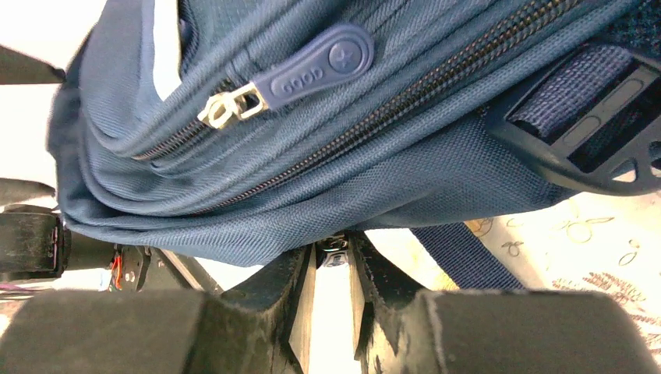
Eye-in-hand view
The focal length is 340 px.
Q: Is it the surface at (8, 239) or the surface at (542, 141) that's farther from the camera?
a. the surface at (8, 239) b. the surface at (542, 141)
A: a.
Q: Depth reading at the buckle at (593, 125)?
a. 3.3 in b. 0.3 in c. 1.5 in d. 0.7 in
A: a.
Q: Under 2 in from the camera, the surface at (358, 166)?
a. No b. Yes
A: a.
